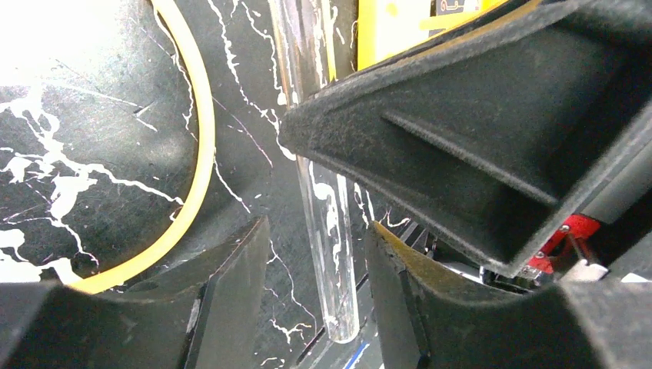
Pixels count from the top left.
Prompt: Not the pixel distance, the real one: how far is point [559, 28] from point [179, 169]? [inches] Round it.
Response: 6 inches

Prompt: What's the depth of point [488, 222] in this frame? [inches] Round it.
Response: 4 inches

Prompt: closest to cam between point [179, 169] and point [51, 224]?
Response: Point [51, 224]

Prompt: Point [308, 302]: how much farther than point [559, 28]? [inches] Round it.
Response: 7 inches

